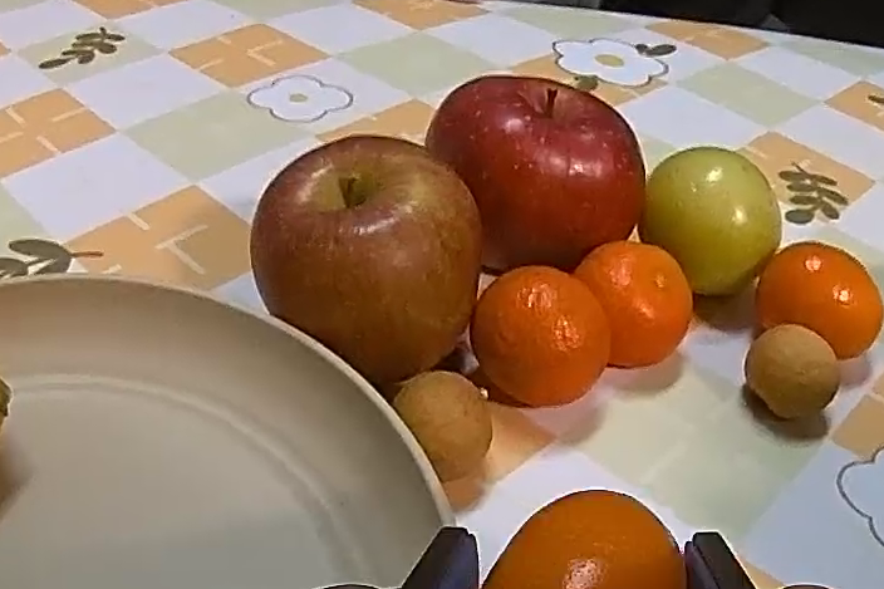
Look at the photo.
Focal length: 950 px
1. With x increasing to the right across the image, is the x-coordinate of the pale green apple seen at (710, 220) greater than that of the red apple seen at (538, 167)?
yes
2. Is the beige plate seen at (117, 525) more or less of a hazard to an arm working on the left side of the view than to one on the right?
more
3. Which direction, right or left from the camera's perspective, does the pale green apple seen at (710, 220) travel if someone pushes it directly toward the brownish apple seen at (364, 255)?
left
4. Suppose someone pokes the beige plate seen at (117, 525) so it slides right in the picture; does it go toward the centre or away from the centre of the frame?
toward the centre
